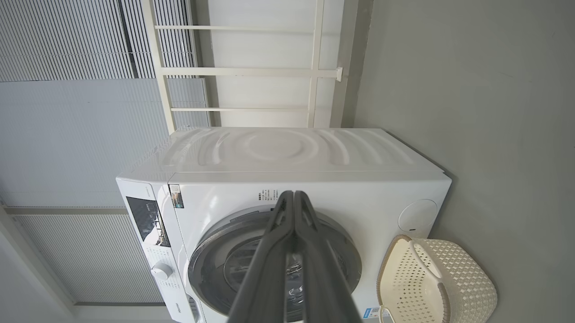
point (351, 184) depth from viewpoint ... 46.4 centimetres
